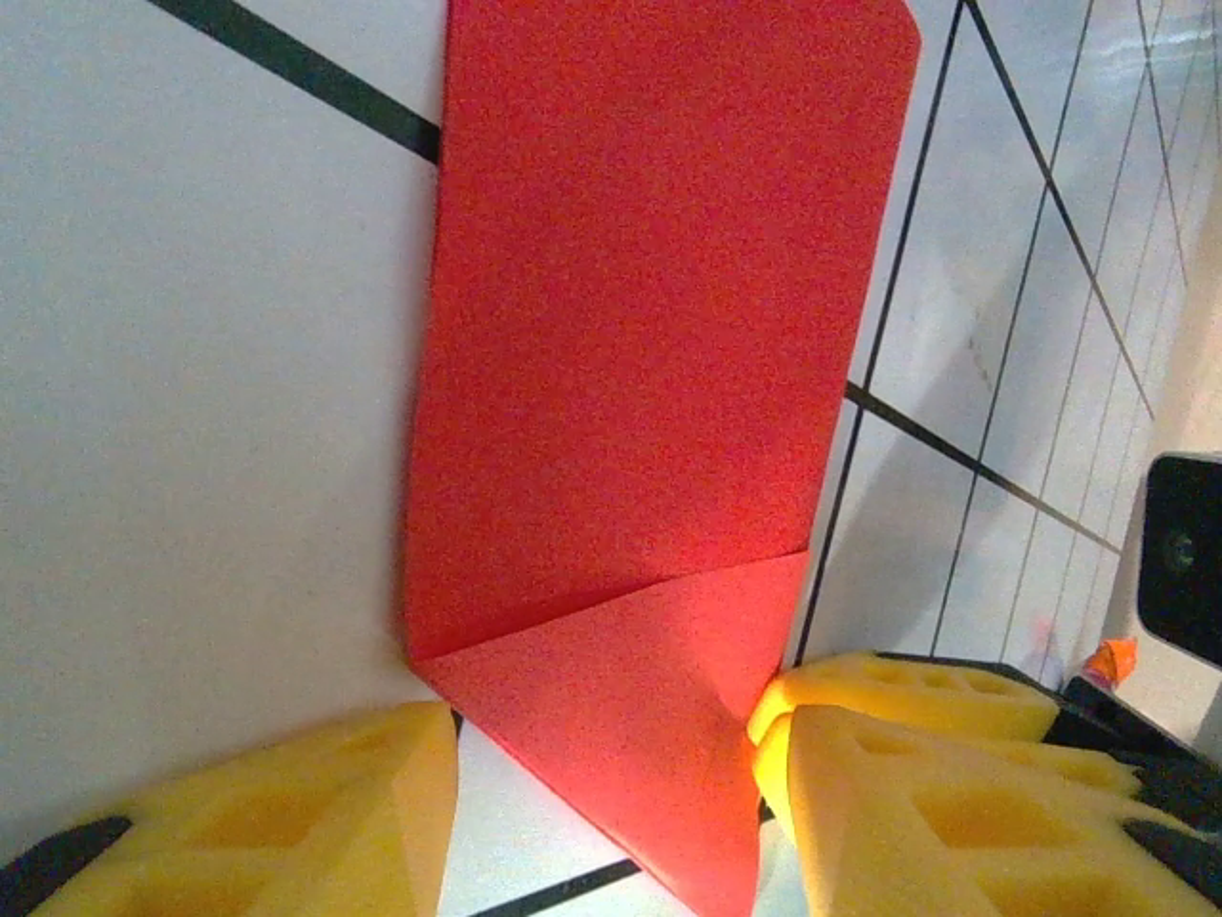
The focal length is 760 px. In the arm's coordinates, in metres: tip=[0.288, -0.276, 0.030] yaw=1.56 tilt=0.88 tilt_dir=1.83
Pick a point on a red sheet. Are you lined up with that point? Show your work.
Red sheet: at (669, 170)
Going straight down, the gripper lands at: (516, 684)
Offset right in the image ≈ 0.030 m
Offset up in the image ≈ 0.070 m
Image right, in the arm's axes = (cos(yaw), sin(yaw)) = (cos(1.56), sin(1.56)) = (0.011, 1.000)
Image up, in the arm's axes = (-sin(yaw), cos(yaw)) = (-1.000, 0.011)
Move = offset right · image right + offset up · image up = 0.030 · (0.011, 1.000) + 0.070 · (-1.000, 0.011) = (-0.070, 0.031) m
Goal = tip + move = (0.288, -0.276) + (-0.070, 0.031) = (0.218, -0.245) m
Length of the move = √((-0.070)² + 0.031²) = 0.077 m
Lined up (within 0.02 m)? 0.077 ≥ 0.02, so no
